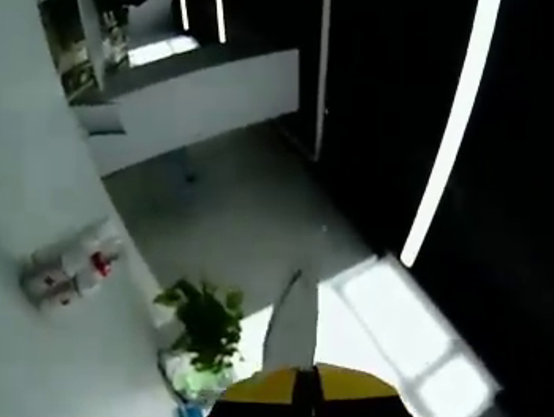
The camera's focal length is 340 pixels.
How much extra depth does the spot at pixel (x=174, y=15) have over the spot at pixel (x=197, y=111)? 247 cm.
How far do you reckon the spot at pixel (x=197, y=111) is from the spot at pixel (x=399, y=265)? 237 cm.
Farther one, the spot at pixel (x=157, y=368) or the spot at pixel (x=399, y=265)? The spot at pixel (x=399, y=265).
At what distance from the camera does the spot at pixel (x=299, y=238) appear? 320 cm.
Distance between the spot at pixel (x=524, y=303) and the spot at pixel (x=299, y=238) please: 212 cm.
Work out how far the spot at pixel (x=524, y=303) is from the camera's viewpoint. 202 cm.
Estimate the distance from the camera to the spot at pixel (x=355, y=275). 294 cm.
